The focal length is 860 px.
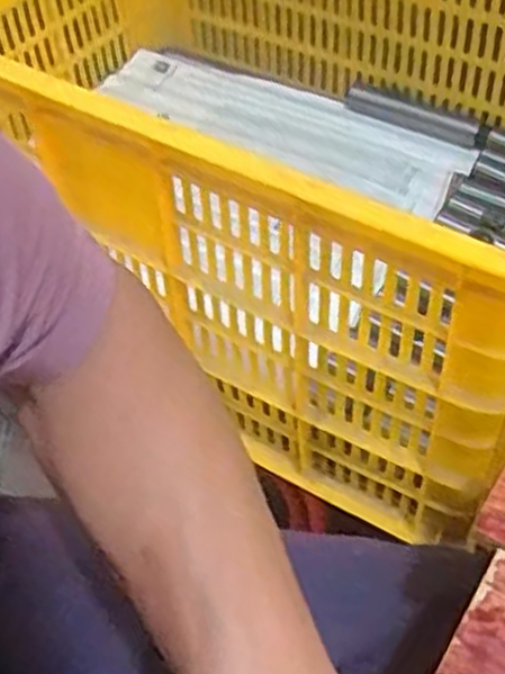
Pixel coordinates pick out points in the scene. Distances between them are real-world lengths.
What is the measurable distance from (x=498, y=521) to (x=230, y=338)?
0.250 m

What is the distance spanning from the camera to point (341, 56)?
87.2 cm

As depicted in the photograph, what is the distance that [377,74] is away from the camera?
0.863 meters

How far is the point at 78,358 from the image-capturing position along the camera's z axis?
14.20 inches

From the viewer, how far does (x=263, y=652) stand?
0.316 m

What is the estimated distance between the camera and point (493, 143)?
2.712ft

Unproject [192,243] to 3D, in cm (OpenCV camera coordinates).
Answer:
(-3.7, -5.8, 54.7)

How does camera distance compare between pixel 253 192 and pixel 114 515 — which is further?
pixel 253 192

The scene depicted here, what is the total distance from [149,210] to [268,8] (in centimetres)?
43.3

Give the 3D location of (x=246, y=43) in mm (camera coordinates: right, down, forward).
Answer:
(-5, -315, 939)

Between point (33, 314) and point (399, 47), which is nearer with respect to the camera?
point (33, 314)

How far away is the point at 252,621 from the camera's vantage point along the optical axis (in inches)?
12.66

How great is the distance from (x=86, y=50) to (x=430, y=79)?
1.122ft

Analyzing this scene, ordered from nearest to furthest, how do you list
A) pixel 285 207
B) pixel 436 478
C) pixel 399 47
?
pixel 285 207 → pixel 436 478 → pixel 399 47

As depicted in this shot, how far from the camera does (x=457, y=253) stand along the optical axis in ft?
1.354

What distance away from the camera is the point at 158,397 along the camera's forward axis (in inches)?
14.02

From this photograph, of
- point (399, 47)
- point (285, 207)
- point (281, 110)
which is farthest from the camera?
point (281, 110)

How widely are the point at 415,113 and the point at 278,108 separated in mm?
154

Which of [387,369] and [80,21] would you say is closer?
[387,369]

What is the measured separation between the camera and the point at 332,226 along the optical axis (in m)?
0.459

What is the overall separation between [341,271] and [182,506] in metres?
0.193

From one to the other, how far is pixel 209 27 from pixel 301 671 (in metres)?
0.788

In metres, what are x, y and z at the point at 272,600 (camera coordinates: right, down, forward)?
(0.008, 0.101, 0.328)
